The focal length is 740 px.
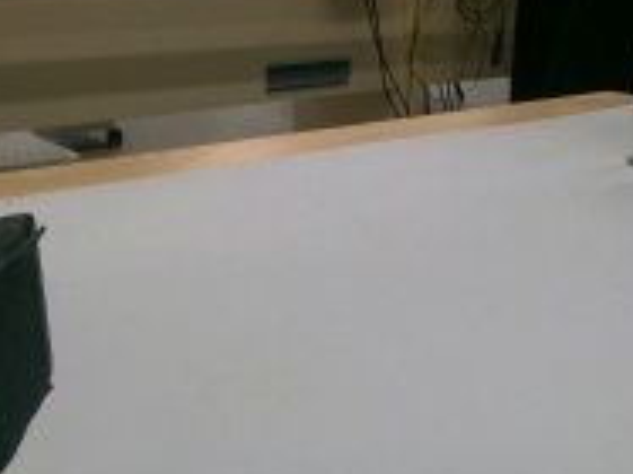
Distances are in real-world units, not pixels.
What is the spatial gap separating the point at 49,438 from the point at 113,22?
129.7 centimetres

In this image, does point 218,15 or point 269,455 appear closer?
point 269,455

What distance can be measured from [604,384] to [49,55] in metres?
1.325

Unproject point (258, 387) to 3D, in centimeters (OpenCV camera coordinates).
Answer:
(-2.1, 5.4, 26.8)

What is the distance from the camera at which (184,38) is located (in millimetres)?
1481

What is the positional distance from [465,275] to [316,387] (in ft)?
0.370

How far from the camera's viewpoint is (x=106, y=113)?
147.8cm

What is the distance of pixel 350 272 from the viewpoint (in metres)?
0.348

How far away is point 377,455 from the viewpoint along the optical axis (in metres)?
0.240

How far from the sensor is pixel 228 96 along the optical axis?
1.585 meters

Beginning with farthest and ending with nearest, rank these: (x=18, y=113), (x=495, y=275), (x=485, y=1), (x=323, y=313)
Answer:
(x=485, y=1) > (x=18, y=113) > (x=495, y=275) > (x=323, y=313)

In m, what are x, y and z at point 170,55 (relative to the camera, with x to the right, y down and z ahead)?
(-0.298, -0.372, 1.484)

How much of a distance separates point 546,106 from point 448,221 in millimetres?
320

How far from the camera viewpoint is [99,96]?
145.9 cm

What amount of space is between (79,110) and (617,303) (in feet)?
4.289

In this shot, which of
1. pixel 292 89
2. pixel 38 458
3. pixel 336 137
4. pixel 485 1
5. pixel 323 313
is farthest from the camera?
pixel 485 1

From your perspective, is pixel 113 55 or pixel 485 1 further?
pixel 485 1

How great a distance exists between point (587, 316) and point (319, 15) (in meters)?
1.378

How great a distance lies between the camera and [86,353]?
0.282 meters

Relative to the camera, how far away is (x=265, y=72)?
1.597 m

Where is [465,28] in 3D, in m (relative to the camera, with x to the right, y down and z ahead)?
(0.362, -0.509, 1.768)

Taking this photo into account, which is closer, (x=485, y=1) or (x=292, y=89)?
(x=292, y=89)

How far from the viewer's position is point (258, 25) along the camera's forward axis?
1.540 metres
